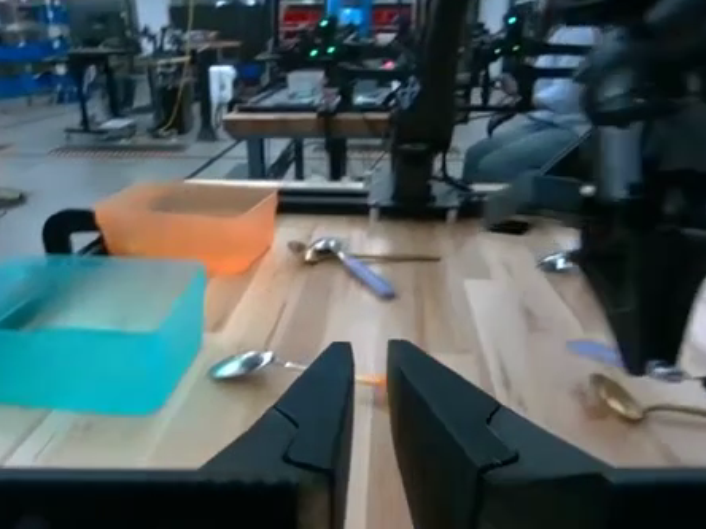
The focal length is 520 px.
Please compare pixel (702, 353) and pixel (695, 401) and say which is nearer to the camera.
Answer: pixel (695, 401)
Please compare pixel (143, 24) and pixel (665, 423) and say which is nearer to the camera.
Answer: pixel (665, 423)
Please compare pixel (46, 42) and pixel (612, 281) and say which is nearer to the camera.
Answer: pixel (612, 281)
